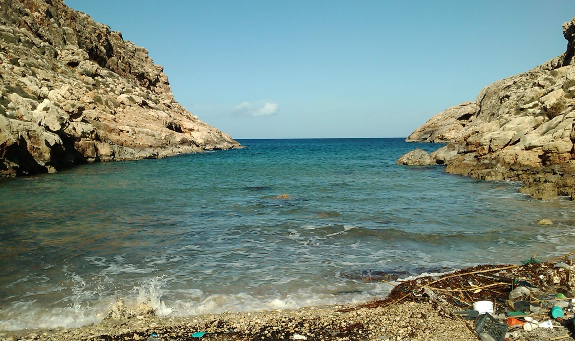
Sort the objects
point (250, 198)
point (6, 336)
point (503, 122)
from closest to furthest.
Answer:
point (6, 336) → point (250, 198) → point (503, 122)

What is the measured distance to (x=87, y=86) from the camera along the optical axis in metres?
44.4

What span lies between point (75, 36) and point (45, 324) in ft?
191

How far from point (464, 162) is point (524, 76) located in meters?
28.6

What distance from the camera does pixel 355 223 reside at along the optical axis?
39.7 ft

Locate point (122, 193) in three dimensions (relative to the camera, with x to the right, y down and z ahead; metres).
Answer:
(-8.31, 1.15, 18.50)

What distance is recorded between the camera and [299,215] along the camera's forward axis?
13.7 m

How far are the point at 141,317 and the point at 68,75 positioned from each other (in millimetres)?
46426

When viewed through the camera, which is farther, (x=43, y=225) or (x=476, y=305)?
(x=43, y=225)

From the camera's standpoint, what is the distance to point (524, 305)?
5.53 metres

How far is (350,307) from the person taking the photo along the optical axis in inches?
239

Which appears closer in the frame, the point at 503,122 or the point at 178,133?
the point at 503,122

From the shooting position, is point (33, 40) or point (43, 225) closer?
point (43, 225)

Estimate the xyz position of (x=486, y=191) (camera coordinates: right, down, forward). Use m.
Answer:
(10.02, 1.04, 18.59)

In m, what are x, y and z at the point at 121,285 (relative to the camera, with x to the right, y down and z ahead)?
(-3.21, 2.24, 7.14)

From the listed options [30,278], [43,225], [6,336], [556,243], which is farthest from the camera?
[43,225]

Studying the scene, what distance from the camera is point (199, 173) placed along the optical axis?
2831cm

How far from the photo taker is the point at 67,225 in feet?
38.6

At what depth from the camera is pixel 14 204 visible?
1505cm

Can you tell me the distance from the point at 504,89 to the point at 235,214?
4624 cm

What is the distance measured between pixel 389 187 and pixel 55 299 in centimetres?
1721

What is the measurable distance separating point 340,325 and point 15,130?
78.8ft

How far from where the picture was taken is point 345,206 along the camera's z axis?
15.3 m
